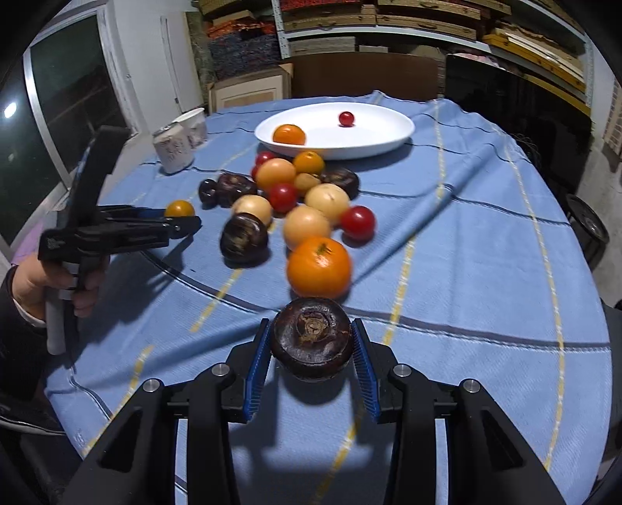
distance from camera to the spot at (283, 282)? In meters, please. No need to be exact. 0.19 meters
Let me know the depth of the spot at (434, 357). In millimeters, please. 134 millimeters
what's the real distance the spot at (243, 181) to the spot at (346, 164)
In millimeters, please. 137 millimeters
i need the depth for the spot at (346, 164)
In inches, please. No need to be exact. 12 inches
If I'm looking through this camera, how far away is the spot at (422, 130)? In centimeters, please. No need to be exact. 37 centimeters
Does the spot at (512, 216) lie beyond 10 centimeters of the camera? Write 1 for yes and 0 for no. 1
